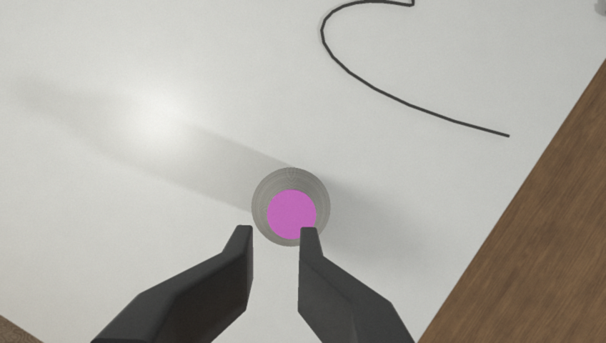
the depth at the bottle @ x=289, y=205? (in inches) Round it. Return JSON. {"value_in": 10}
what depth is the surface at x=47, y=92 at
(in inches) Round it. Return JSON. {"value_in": 16}
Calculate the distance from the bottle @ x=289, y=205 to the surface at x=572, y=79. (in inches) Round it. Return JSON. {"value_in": 14}
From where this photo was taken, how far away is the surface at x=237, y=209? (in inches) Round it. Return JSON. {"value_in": 17}
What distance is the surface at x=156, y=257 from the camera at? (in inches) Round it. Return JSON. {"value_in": 17}
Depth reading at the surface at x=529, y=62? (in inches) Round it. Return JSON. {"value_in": 17}
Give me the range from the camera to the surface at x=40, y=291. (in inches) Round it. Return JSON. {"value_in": 16}
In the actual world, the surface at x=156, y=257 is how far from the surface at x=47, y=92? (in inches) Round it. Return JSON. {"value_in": 7}
